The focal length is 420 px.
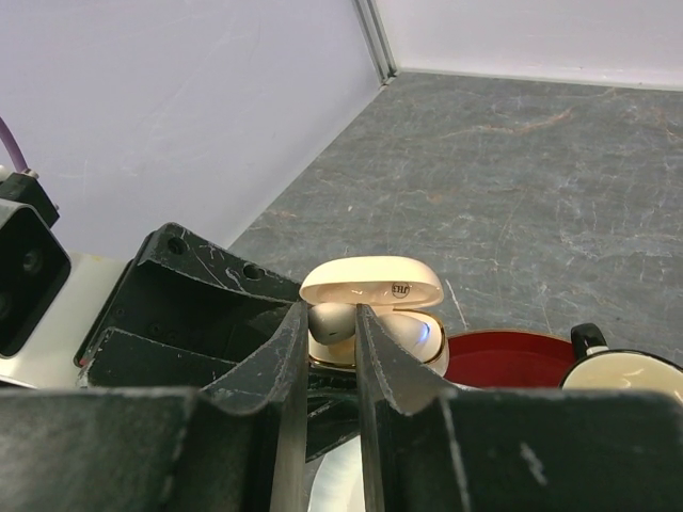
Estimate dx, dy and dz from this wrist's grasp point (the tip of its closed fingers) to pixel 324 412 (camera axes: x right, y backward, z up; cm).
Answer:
(-0.4, -1.3, -4.0)

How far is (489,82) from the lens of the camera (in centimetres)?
67.4

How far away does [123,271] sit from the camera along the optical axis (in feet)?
0.581

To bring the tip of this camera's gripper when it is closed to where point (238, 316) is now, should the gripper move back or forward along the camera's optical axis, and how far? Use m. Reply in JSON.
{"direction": "forward", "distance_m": 0.033}

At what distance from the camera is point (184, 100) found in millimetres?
620

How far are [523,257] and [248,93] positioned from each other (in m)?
0.500

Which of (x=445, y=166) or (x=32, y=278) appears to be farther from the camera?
(x=445, y=166)

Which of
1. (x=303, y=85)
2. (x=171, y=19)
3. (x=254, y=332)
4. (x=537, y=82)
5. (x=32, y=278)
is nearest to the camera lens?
(x=32, y=278)

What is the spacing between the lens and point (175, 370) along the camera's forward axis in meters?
0.148

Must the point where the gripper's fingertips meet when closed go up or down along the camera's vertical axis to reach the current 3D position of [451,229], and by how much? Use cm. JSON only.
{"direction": "up", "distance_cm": 5.4}

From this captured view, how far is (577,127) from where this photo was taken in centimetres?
54.0

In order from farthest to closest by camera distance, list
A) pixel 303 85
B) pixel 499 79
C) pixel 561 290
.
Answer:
1. pixel 303 85
2. pixel 499 79
3. pixel 561 290

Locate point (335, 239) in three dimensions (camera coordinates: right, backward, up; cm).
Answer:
(-0.5, -58.9, 2.5)

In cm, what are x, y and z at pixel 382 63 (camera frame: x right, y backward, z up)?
(8.7, -84.0, 39.1)

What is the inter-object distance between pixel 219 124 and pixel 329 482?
54.8 centimetres

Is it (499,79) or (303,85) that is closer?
(499,79)

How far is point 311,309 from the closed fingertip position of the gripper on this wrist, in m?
0.010

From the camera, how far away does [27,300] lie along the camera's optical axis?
145 mm

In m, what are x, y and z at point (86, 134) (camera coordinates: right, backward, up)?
(-0.336, -0.549, 0.162)

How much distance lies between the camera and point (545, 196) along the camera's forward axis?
0.493 meters

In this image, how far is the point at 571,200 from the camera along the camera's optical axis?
1.565 feet

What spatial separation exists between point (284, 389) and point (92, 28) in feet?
2.010

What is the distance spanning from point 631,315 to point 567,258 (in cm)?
8.2

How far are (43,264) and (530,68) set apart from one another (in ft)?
2.320

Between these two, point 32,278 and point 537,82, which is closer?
point 32,278

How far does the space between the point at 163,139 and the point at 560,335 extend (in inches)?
22.85

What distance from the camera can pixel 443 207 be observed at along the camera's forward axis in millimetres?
546
